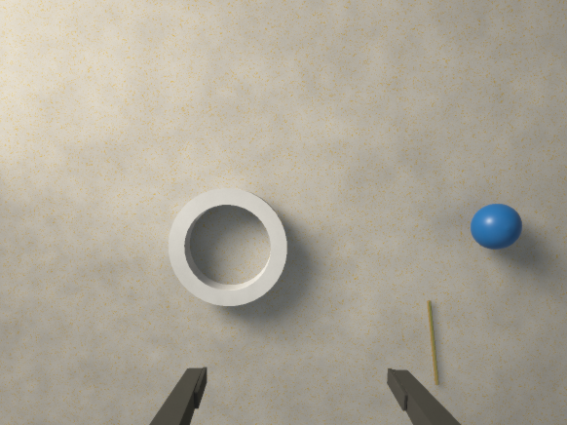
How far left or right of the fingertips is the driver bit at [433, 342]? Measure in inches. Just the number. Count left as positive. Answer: -5.6
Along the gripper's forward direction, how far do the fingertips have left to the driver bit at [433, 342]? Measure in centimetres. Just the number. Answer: 23.9
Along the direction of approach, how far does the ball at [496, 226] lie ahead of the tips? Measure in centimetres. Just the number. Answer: 20.6
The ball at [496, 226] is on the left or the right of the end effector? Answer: right
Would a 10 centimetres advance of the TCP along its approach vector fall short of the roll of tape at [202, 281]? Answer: Yep
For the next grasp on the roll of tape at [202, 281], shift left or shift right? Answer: left
